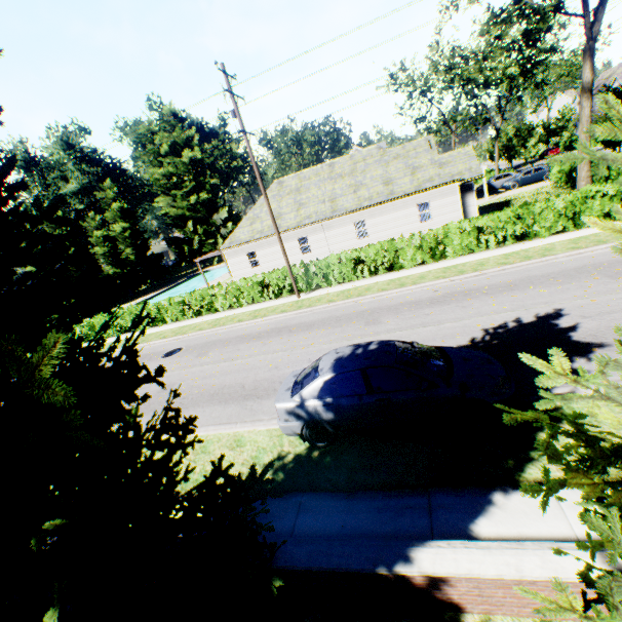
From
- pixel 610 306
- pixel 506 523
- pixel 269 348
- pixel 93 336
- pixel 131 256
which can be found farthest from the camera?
pixel 131 256

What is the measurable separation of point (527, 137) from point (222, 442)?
50.1 m

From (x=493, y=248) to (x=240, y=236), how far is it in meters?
20.8

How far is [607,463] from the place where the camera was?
184cm

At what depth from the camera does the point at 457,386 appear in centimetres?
601

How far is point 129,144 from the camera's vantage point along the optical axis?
69.8m

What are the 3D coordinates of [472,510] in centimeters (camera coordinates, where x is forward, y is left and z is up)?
(480, -241, -298)

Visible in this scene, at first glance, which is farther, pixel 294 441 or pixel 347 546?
pixel 294 441

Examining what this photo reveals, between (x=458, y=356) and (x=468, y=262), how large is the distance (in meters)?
10.7

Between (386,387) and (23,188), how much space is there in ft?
19.2

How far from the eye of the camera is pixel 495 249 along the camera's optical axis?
1653 cm

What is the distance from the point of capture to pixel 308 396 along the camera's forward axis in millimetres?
6837

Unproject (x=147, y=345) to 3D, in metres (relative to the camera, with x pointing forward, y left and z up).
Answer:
(20.04, 9.89, -2.10)

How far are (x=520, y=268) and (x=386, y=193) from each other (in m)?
14.5

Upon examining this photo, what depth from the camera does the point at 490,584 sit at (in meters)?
3.55

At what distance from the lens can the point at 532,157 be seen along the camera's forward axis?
41.2 m

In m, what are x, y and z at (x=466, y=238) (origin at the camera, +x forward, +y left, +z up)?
(16.71, -7.96, 3.68)

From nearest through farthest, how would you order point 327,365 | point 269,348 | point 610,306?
1. point 327,365
2. point 610,306
3. point 269,348

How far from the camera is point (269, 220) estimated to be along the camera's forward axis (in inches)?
1161

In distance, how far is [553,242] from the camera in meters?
14.9

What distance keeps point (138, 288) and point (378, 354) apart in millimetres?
50820

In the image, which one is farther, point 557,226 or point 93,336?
point 93,336

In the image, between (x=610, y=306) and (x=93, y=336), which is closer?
(x=610, y=306)
